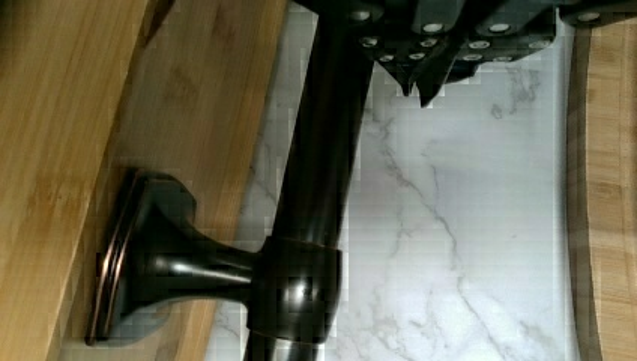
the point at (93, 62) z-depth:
0.108 m
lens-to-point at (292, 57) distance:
0.259 m
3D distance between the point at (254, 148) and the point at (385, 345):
0.121 m
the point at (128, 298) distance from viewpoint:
0.118 m
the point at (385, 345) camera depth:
0.229 m
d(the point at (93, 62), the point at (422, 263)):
0.178 m
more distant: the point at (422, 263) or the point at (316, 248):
the point at (422, 263)
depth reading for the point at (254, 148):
0.251 m
